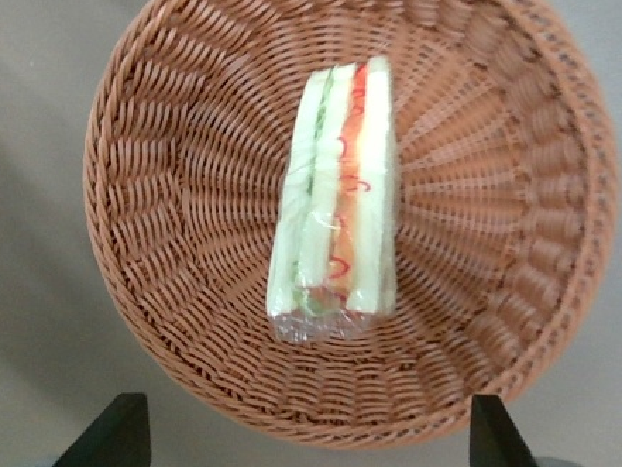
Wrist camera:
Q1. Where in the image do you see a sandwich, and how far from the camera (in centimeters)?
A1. (333, 205), 24.6 centimetres

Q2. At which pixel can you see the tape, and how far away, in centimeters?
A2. No tape in this image

